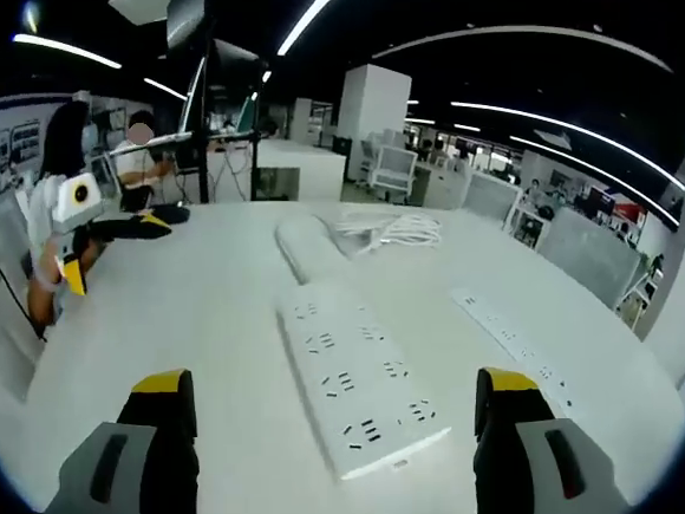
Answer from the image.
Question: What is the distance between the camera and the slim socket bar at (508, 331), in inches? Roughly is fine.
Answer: ~11 inches

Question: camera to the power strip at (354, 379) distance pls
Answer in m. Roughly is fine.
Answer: ~0.17 metres

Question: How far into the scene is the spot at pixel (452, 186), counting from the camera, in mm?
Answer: ~2540 millimetres

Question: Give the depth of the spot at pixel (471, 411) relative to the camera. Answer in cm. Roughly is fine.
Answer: ~18 centimetres

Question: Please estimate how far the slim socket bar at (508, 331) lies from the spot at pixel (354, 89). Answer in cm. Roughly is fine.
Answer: ~487 centimetres

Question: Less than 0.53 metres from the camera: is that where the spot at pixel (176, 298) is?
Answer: Yes

